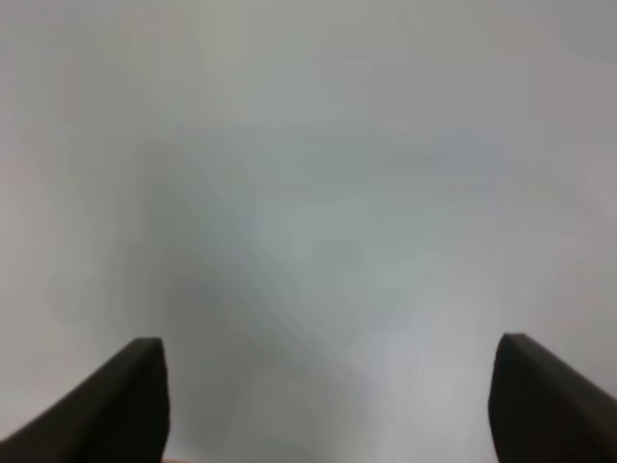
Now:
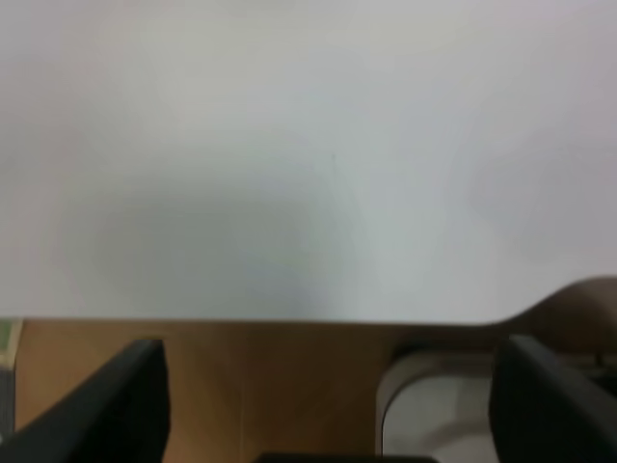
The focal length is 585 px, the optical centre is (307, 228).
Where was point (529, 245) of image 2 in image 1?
out of view
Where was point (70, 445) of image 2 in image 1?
on the gripper
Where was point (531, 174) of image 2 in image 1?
out of view
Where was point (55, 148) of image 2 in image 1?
out of view
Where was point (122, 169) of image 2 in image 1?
out of view
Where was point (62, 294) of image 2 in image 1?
out of view
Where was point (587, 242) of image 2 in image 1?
out of view
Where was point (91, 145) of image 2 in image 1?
out of view
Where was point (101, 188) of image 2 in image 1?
out of view
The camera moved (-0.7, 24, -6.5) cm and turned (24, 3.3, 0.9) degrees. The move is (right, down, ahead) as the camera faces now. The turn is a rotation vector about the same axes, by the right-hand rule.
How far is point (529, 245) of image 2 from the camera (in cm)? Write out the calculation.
Same point in image 1: out of view, so can't triangulate
Depth ≈ 23.3 cm
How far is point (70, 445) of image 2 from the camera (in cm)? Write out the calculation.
Same point in image 1: it moves with the camera, so can't triangulate
Depth ≈ 7.7 cm
